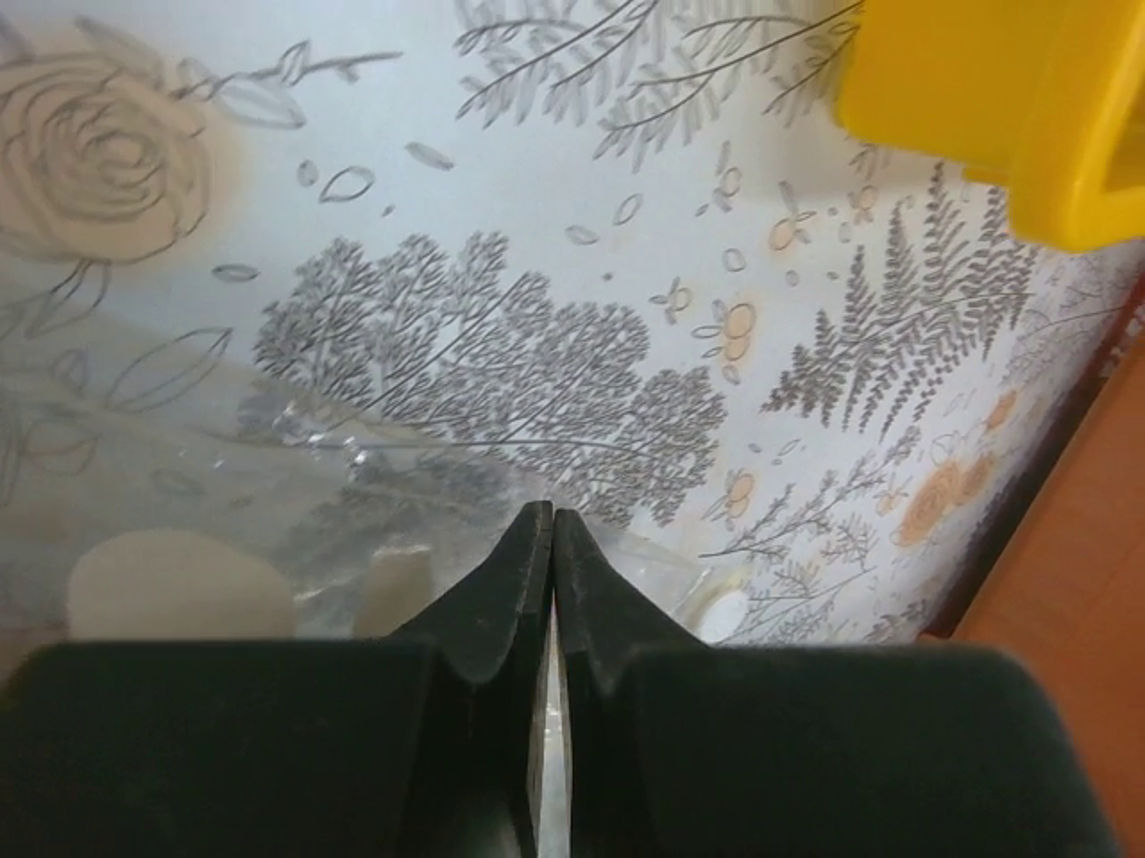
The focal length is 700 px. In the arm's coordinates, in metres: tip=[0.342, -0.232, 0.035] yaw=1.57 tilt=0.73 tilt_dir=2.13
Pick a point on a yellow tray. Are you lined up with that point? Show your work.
Yellow tray: at (1020, 90)
Going straight down, the gripper lands at: (509, 485)
Offset right in the image: about 0.084 m
Offset up in the image: about 0.082 m
Image right, in the arm's axes = (cos(yaw), sin(yaw)) = (cos(1.57), sin(1.57)) = (0.001, 1.000)
Image up, in the arm's axes = (-sin(yaw), cos(yaw)) = (-1.000, 0.001)
Move = offset right * image right + offset up * image up = 0.084 * (0.001, 1.000) + 0.082 * (-1.000, 0.001) = (-0.082, 0.084) m
Target = tip + move = (0.342, -0.232) + (-0.082, 0.084) = (0.260, -0.148) m
Length of the move = sqrt((-0.082)^2 + 0.084^2) = 0.117 m
Lined up (within 0.02 m)? 0.117 >= 0.02, so no
